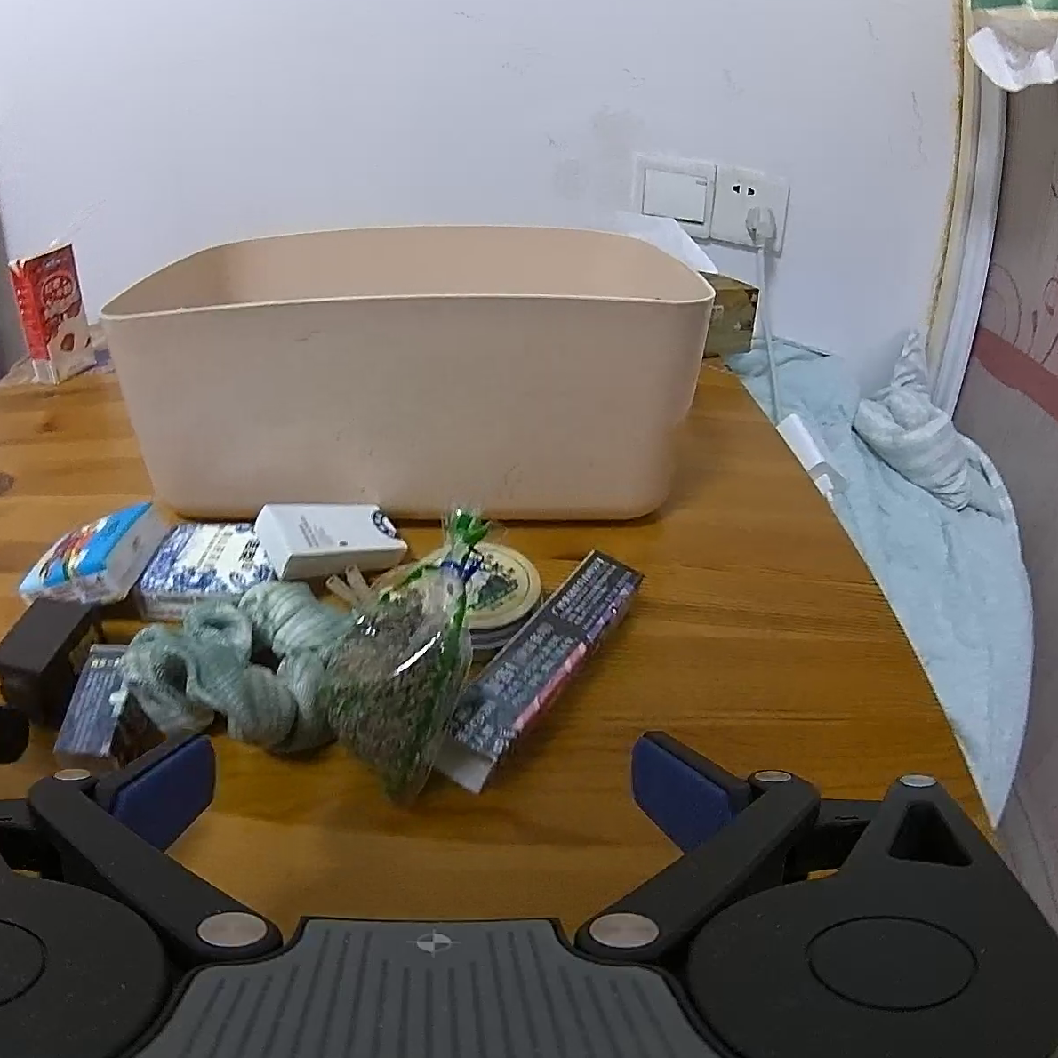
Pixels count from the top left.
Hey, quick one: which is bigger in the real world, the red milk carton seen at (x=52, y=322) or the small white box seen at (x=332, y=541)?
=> The red milk carton
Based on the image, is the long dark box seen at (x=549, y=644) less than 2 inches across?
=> Yes
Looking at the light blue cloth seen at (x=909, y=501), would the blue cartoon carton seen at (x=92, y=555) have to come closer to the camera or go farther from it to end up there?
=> Farther
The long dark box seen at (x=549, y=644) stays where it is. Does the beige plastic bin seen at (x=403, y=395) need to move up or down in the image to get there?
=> Down
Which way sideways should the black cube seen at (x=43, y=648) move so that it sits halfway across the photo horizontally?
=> Right
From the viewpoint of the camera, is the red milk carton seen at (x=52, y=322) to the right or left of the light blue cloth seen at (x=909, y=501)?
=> Left
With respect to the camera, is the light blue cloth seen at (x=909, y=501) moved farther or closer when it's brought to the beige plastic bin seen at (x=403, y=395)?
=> Closer
